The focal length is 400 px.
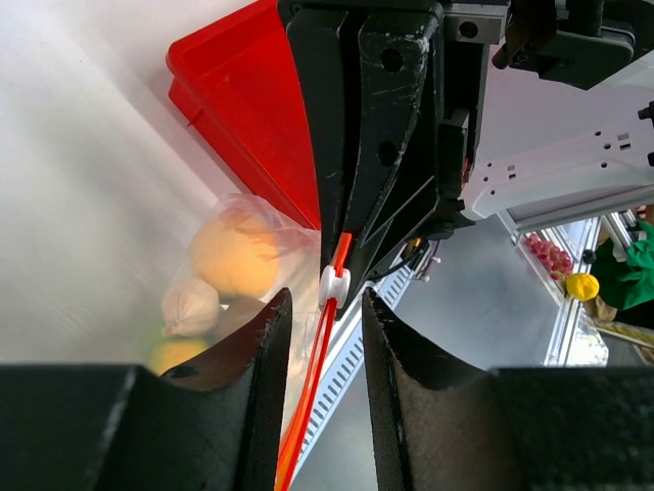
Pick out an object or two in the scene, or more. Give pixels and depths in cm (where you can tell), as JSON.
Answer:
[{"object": "zipper", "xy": [312, 389]}, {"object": "slider", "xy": [334, 284], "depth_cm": 17.7}]

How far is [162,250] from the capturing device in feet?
1.374

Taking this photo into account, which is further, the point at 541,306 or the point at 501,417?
the point at 541,306

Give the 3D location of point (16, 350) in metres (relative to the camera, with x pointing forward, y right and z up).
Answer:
(0.333, -0.264, -0.085)

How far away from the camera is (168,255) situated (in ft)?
1.382

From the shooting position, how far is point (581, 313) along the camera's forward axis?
948mm

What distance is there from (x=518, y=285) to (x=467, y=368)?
80.7 cm

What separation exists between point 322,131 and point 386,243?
0.072 m

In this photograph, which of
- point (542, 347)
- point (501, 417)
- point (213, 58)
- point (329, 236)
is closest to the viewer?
point (501, 417)

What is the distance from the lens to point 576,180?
410 mm

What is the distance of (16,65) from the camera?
374 mm

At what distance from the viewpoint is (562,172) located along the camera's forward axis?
16.24 inches

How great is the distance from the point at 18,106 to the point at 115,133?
0.081 meters

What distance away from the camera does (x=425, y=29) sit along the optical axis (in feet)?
0.417

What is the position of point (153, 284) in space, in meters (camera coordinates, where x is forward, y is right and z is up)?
(0.407, -0.181, -0.037)

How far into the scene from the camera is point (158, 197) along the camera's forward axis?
42.8cm

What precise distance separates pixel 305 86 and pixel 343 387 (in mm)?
431

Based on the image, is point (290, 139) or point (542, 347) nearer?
point (290, 139)
